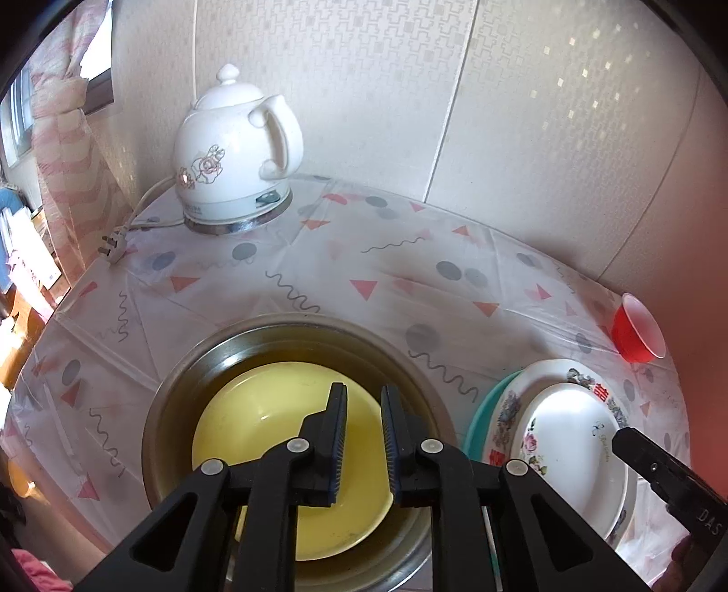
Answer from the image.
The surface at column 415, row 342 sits 24 cm from the camera.
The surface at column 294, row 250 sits 29 cm from the camera.
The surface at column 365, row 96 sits 29 cm from the camera.
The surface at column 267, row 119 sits 22 cm from the camera.
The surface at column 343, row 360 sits 17 cm from the camera.
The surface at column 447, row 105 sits 28 cm from the camera.
